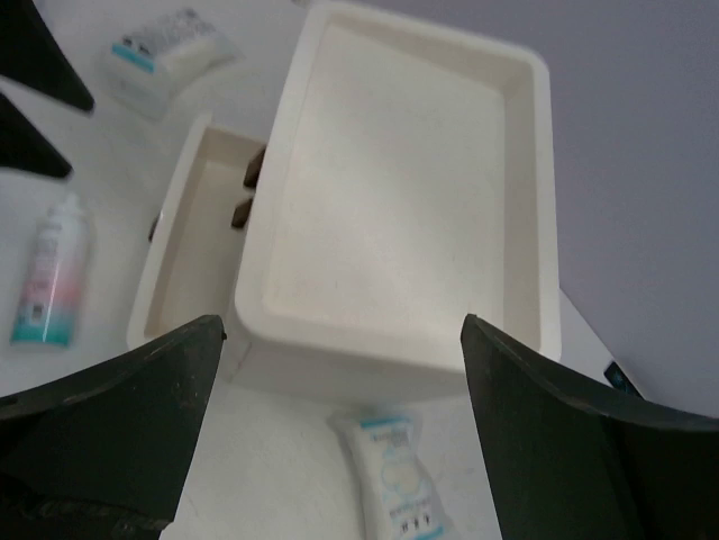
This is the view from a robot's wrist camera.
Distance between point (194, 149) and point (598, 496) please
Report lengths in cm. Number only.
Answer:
46.5
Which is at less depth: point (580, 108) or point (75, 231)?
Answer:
point (75, 231)
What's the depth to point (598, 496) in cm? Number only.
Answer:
6.7
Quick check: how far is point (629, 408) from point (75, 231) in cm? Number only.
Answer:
48.1
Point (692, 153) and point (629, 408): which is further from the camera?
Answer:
point (692, 153)
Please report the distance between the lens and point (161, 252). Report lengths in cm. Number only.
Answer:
40.7
